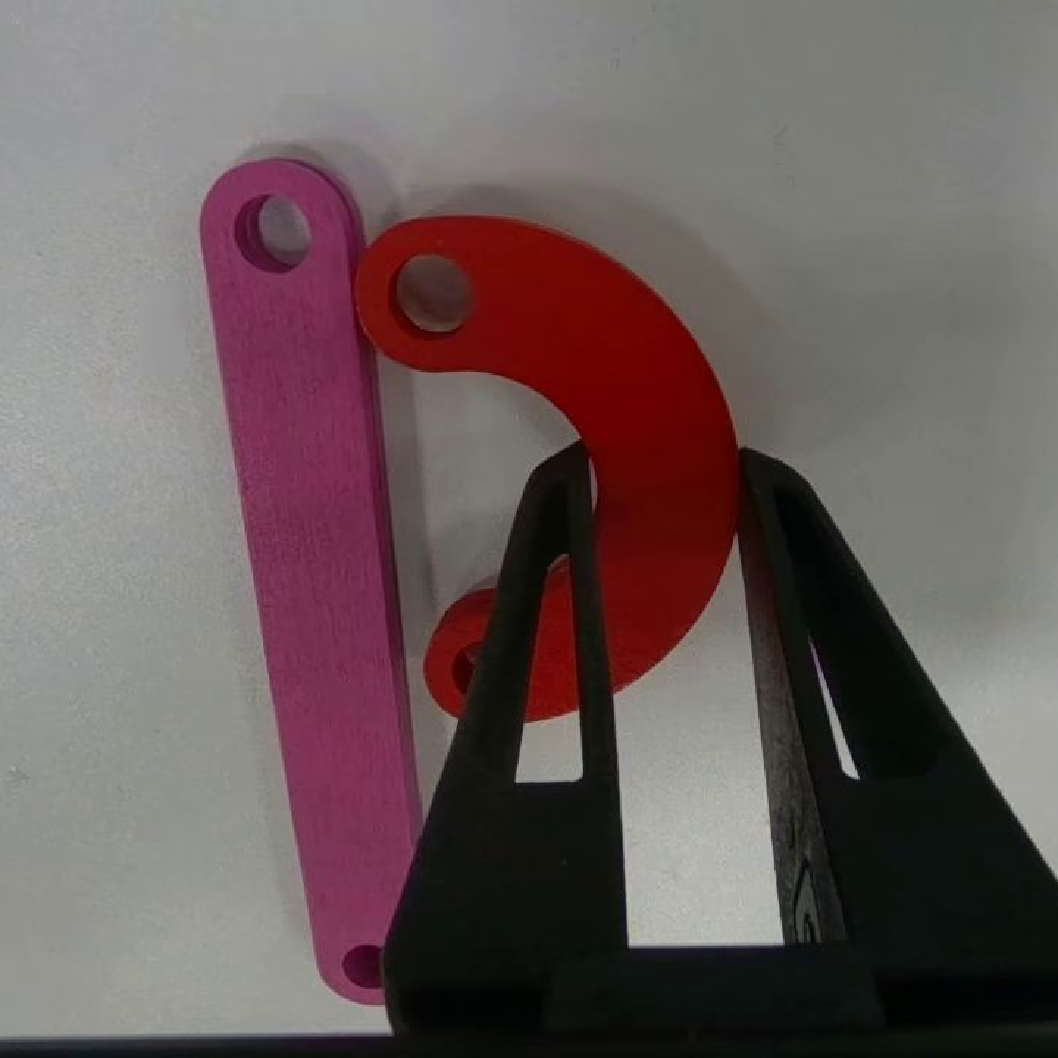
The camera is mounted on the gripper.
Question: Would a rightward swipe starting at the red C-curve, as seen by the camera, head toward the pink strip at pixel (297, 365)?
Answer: no

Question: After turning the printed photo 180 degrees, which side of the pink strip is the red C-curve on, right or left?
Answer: left

